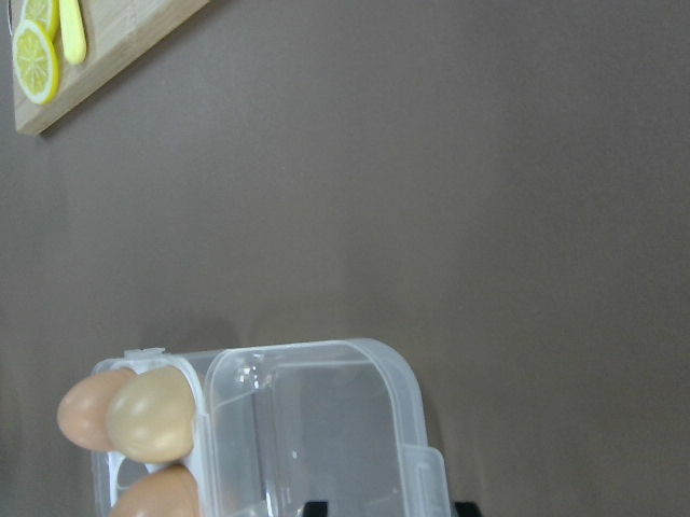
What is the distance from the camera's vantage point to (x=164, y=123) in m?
0.302

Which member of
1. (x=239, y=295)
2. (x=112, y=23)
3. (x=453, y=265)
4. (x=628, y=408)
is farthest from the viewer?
(x=112, y=23)

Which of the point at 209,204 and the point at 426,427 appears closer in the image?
the point at 426,427

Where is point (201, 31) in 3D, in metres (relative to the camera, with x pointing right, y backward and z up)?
(-0.082, -0.280, 0.127)

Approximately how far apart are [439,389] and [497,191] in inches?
3.02

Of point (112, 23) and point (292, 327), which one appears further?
point (112, 23)

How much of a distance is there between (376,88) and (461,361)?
115 millimetres

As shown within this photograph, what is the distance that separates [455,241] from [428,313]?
0.030 meters

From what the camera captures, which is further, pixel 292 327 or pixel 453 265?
pixel 292 327

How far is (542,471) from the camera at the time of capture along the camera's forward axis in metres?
0.165

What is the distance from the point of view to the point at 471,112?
0.181 metres

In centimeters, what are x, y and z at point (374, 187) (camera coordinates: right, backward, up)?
(1.2, -20.7, 2.9)

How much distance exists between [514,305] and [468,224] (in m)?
0.033

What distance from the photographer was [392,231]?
20.1 cm

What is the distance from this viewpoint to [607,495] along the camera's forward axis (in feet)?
0.502

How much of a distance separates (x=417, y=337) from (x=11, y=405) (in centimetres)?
44.2

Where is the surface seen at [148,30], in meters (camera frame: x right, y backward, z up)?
(-0.116, -0.291, 0.132)

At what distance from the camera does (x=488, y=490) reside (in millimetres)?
176

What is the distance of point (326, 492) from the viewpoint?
0.216 m

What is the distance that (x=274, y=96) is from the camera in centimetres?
24.4

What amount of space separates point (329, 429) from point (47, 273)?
31.2 centimetres

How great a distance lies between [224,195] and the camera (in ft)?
0.878

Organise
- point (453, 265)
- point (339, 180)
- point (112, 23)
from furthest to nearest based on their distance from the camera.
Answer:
point (112, 23)
point (339, 180)
point (453, 265)
